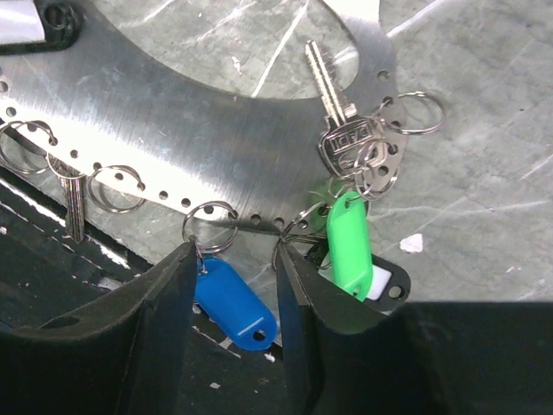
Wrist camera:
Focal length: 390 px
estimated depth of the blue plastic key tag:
15.9 centimeters
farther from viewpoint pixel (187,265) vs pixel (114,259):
pixel (114,259)
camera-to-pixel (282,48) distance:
14.6 centimeters
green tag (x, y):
(349,241)
